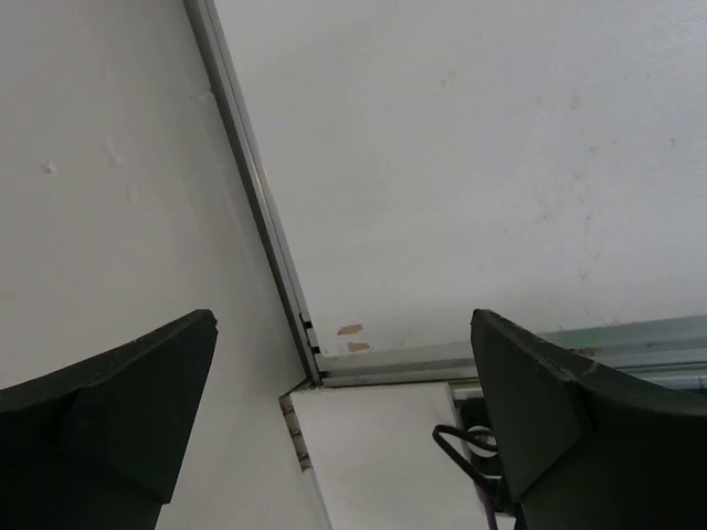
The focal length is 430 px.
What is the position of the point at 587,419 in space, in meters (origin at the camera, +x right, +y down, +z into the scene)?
(0.041, 0.026, 0.076)

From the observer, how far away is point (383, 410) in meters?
0.425

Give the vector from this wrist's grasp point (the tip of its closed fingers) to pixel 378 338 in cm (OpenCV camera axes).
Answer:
(2.7, 4.8, 26.5)

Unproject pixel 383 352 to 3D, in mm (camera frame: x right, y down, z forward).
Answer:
(26, 78, 416)

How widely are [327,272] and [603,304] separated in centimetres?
23.9

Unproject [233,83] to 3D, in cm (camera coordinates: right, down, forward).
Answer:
(-13.2, -20.2, 46.2)

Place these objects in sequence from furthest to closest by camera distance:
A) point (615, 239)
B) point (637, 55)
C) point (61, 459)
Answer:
point (615, 239), point (637, 55), point (61, 459)

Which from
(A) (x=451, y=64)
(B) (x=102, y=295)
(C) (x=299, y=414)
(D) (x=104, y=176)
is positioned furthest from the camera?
(C) (x=299, y=414)

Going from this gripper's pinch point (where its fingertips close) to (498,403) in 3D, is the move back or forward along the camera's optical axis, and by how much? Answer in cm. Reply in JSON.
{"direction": "back", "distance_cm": 2.7}

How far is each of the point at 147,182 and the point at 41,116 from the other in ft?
0.316

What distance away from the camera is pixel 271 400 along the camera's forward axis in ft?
1.617

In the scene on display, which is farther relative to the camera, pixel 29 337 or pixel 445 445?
pixel 445 445

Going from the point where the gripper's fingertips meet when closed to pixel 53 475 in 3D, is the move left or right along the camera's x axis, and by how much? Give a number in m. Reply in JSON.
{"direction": "left", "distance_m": 0.046}

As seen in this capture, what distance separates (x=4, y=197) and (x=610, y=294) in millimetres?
446

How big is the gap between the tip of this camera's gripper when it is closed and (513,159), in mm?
226

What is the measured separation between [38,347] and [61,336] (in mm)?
17

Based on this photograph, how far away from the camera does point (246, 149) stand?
0.489 m

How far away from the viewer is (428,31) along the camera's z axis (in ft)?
1.066

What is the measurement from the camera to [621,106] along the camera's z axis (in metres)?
0.273

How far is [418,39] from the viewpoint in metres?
0.330

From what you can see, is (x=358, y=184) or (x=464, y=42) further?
(x=358, y=184)

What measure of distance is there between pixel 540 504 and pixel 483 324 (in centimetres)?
5.4

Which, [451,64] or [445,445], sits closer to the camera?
[451,64]

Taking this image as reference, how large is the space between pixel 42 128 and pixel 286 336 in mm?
320

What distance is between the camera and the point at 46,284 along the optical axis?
1.073ft

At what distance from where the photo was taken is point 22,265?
31.6 cm

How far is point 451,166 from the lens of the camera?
340mm
